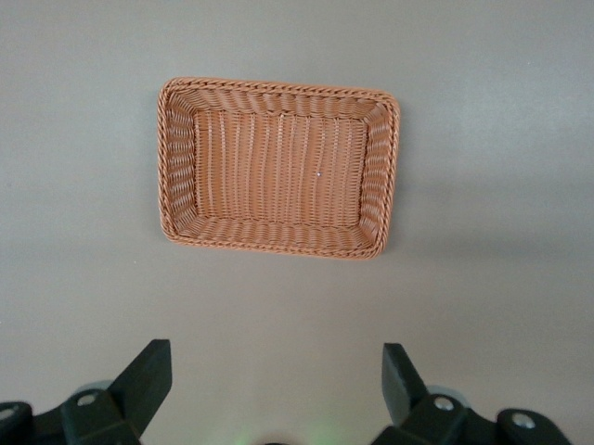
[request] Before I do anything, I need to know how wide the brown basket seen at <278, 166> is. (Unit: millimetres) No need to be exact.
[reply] ~245 mm
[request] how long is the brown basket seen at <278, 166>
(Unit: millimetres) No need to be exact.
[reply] ~347 mm
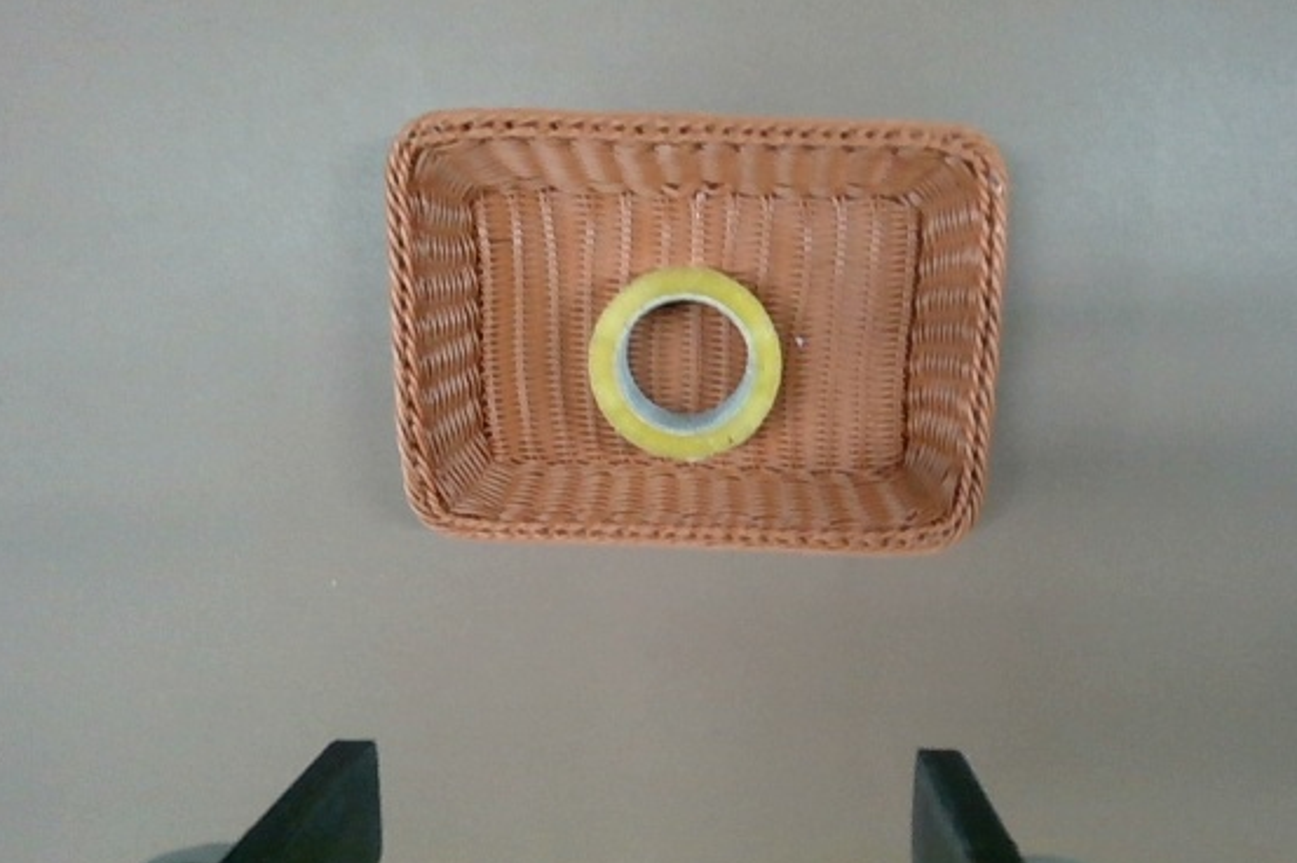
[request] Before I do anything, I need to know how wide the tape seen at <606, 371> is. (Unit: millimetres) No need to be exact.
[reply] ~115 mm
